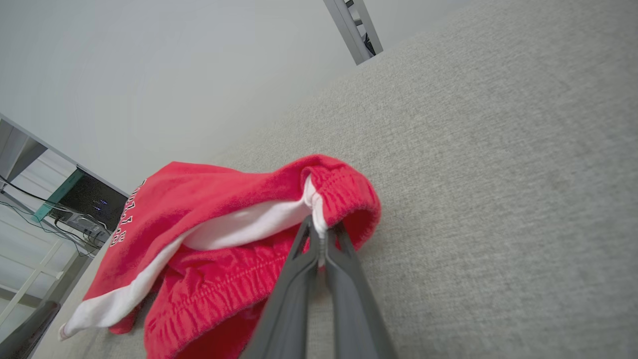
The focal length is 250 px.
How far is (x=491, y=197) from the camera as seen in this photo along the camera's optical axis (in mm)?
100

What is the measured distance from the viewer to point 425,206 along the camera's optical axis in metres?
0.114

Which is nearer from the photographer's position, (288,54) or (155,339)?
(155,339)

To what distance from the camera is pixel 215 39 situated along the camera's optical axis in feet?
1.685

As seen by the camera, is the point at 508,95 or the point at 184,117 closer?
the point at 508,95

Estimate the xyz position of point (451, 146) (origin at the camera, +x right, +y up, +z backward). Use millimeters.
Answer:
(69, 17, -128)

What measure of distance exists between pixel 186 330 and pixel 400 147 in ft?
0.455

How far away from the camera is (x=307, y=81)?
0.576 meters

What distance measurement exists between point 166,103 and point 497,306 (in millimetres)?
744

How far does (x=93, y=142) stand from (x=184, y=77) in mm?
394

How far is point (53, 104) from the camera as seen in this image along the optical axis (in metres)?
0.613

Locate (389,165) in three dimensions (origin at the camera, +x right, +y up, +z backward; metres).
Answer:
(0.041, 0.008, -0.143)

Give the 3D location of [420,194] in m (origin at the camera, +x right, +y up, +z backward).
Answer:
(0.049, -0.007, -0.120)

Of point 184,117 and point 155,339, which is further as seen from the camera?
point 184,117

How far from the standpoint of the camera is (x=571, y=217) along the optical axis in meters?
0.081

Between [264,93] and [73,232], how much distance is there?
127.0 centimetres

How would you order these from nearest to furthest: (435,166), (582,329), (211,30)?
(582,329), (435,166), (211,30)

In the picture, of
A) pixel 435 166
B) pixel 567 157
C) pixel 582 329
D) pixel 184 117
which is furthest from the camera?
pixel 184 117

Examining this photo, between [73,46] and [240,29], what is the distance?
38.3 centimetres

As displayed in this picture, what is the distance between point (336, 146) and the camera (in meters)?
0.188

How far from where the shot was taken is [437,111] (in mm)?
151

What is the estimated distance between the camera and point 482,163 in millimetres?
112

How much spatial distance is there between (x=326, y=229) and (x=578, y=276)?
0.079 m
